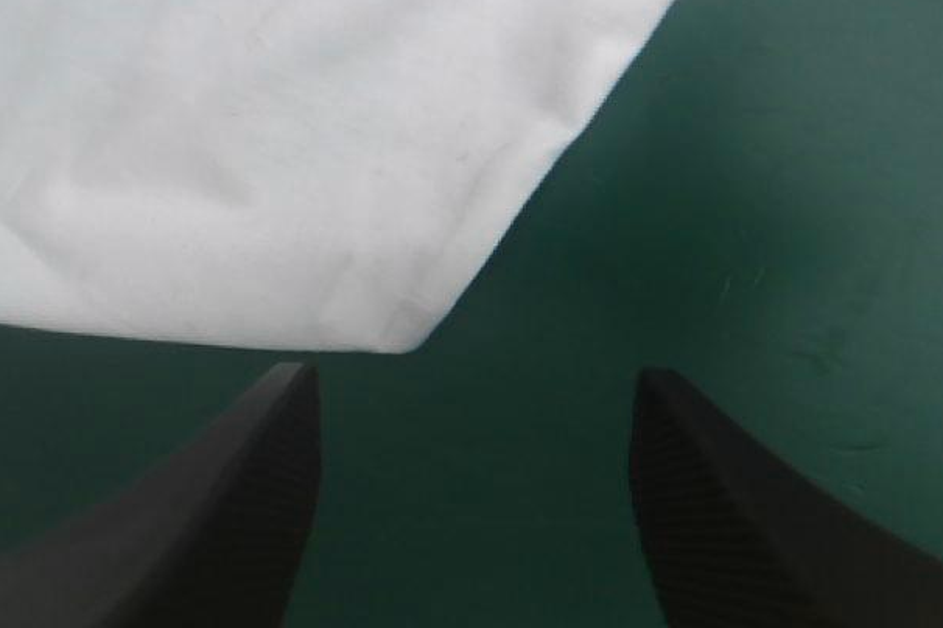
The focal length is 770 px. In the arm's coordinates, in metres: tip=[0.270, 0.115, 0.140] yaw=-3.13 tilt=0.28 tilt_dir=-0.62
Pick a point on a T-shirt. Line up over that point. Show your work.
T-shirt: pixel (283, 84)
Spot straight below the gripper: (530, 307)
Gap right in the picture ≈ -0.058 m
Gap up in the picture ≈ 0.050 m
Picture right, in the arm's axes = (cos(yaw), sin(yaw)) = (cos(-3.13), sin(-3.13)) = (-1.000, -0.012)
Picture up, in the arm's axes = (-sin(yaw), cos(yaw)) = (0.012, -1.000)
Move = gap right × picture right + gap up × picture up = -0.058 × (-1.000, -0.012) + 0.050 × (0.012, -1.000) = (0.059, -0.049) m
New position = tip + move = (0.270, 0.115) + (0.059, -0.049) = (0.329, 0.066) m
Distance to move = √(0.059² + (-0.049)²) = 0.077 m
Lined up before the move (within 0.02 m)? 0.077 ≥ 0.02, so no
